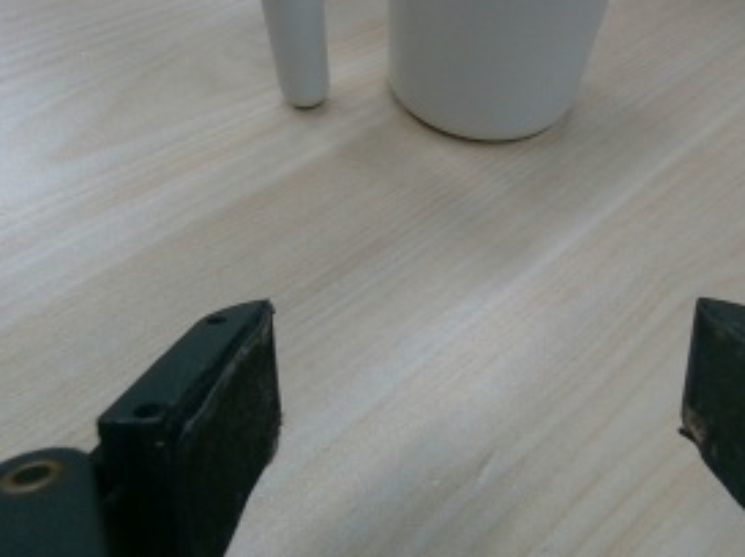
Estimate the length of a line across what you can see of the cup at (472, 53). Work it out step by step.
Actual size ≈ 6.7 cm
Endpoints: (391, 53), (590, 53)
Size in the image = 590 - 391 = 199 px
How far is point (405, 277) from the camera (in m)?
0.172
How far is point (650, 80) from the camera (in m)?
0.240
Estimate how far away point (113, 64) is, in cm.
22.0
